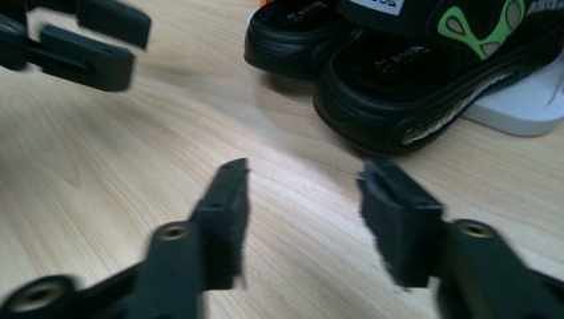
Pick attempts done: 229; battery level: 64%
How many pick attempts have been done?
229 pick attempts
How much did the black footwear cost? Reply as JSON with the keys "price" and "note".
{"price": null, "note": "The price can't be told from the photo."}
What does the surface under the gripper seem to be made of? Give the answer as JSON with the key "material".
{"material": "wood or a wood-look laminate"}
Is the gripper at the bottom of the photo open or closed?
It is open.
Estimate how far from the lens pixel <65, 150> is. Answer in a sentence.
I'd estimate 21.2 cm.
What's the camera's distance to pixel <84, 201>? Tell me briefly.
18.3 cm, roughly.
is the sandals located at <426, 80> nearer to camera compared to pixel <218, 285>
nope
